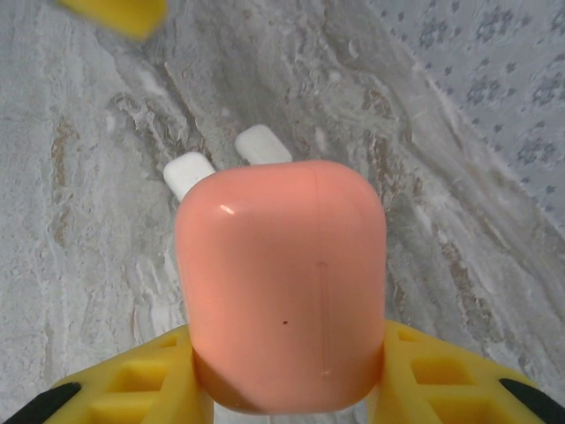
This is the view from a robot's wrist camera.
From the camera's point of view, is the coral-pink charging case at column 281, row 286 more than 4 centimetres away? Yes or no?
Yes.
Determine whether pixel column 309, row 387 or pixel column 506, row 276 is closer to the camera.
Pixel column 309, row 387.
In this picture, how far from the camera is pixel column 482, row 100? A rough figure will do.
51 centimetres.
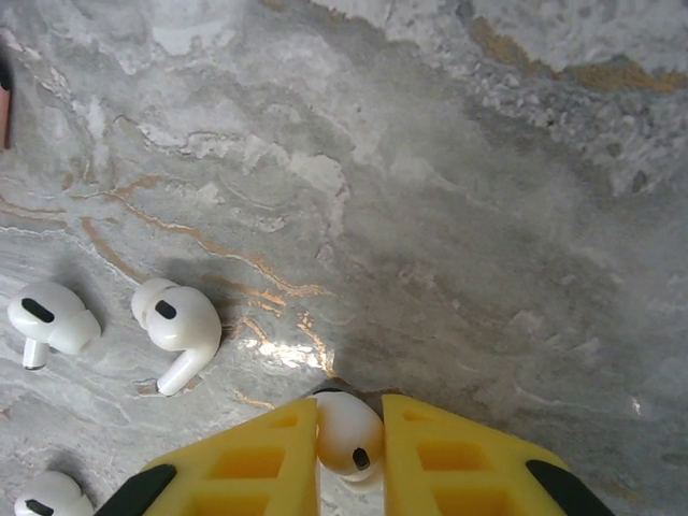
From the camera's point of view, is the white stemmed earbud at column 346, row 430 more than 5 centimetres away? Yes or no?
Yes.
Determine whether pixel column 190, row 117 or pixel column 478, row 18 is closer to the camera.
Pixel column 478, row 18.
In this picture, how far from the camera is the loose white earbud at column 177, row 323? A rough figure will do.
9 centimetres.
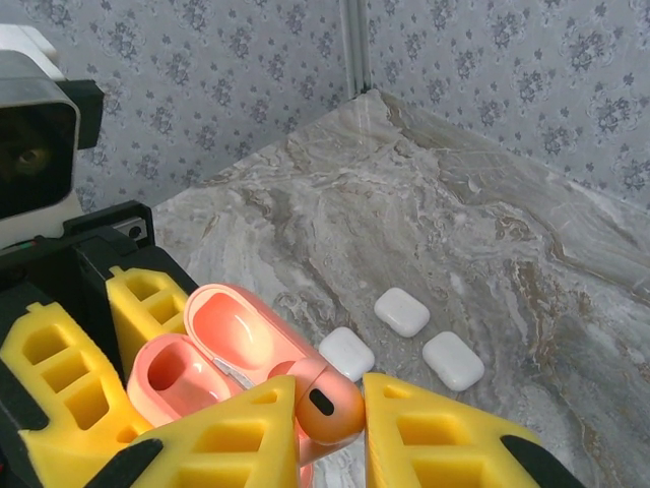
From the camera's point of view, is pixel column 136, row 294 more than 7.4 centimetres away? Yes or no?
Yes.
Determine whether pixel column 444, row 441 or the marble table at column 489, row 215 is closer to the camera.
Pixel column 444, row 441.
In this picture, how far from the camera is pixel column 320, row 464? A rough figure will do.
37 centimetres.
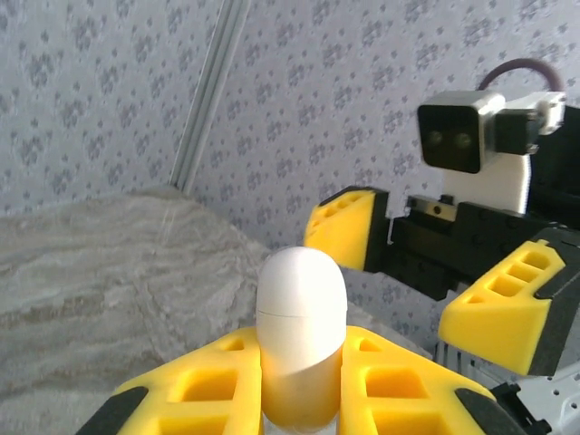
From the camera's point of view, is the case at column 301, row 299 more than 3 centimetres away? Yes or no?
Yes.
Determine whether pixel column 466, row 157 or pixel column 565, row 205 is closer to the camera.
Pixel column 466, row 157.
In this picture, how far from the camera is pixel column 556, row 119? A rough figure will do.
20 centimetres.
